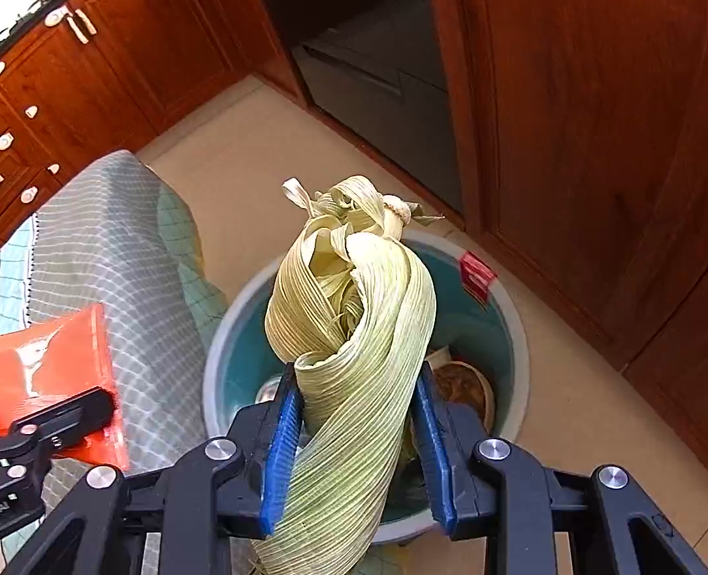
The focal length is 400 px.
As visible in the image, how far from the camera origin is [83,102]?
999 millimetres

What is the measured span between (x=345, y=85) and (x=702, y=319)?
2.341 feet

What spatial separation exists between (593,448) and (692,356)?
0.824 ft

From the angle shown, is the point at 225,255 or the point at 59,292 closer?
the point at 59,292

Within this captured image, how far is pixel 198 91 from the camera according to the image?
1.22 m

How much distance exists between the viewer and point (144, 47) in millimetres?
1005

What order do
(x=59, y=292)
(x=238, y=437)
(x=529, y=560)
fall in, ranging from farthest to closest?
(x=59, y=292) > (x=238, y=437) > (x=529, y=560)

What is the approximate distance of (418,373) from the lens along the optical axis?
10.6cm

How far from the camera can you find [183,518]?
55 mm

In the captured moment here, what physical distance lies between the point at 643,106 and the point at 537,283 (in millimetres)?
366

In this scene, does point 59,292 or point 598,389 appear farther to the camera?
point 598,389

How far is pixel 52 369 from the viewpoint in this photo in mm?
137

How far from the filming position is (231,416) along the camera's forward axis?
0.914ft

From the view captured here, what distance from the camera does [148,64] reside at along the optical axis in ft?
3.45

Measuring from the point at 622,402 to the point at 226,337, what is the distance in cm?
58.3

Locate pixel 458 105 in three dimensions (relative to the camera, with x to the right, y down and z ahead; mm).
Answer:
(126, -219, 440)

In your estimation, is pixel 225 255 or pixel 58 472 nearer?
pixel 58 472

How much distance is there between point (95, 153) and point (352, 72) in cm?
102.7

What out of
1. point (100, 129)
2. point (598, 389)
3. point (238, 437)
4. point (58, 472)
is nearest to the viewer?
point (238, 437)

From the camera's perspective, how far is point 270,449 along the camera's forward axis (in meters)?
0.08

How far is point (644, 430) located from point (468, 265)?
494 millimetres

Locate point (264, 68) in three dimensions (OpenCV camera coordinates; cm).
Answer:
(-28.2, -68.0, 110.4)

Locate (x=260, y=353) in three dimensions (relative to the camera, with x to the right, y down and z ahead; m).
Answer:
(-0.079, 0.056, 0.329)
